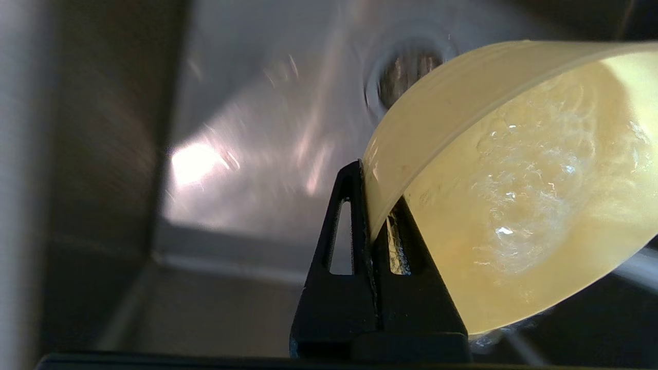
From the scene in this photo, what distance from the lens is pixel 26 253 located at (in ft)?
0.484

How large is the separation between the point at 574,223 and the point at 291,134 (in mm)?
264

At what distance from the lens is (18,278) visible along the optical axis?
0.147 metres

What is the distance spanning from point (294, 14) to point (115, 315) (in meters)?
0.308

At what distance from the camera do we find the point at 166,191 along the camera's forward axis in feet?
1.120

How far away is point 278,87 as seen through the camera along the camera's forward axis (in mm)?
331

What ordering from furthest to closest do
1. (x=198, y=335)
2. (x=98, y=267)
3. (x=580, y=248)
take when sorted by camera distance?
(x=198, y=335) > (x=98, y=267) > (x=580, y=248)

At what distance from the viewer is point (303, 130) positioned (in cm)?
35.3

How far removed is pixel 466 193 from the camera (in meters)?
0.164

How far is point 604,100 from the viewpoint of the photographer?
12.8cm

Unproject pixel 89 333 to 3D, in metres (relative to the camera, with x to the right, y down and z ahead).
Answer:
(-0.171, 0.102, 0.231)

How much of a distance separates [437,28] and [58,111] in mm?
331

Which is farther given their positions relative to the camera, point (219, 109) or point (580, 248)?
point (219, 109)

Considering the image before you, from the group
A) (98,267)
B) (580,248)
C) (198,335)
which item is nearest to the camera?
(580,248)

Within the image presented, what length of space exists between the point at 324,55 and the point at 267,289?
0.263 metres

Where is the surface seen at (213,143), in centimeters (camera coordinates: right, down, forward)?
(-12.0, -4.7, 33.6)

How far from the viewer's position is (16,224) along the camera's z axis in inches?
5.49

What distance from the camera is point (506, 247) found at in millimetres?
162

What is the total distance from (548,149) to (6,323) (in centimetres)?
25.7

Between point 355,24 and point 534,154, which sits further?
point 355,24

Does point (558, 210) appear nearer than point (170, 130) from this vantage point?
Yes

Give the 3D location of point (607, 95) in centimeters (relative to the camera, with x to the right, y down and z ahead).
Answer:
(10.5, -3.6, 12.6)

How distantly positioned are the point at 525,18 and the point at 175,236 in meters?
0.445
